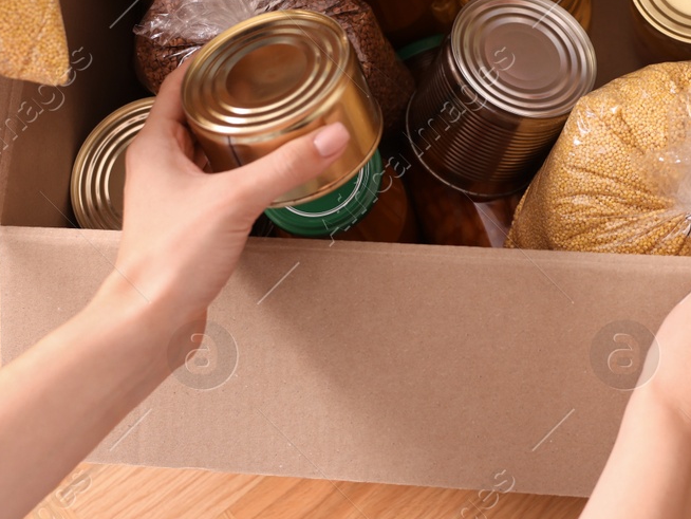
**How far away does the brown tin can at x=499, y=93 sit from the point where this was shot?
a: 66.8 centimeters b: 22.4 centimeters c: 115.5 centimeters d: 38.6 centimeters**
a: 66.8 centimeters

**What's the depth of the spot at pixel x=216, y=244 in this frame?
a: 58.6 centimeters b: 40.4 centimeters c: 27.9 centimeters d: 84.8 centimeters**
a: 58.6 centimeters

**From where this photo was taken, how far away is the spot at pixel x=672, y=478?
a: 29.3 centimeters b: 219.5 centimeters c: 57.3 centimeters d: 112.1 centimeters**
c: 57.3 centimeters

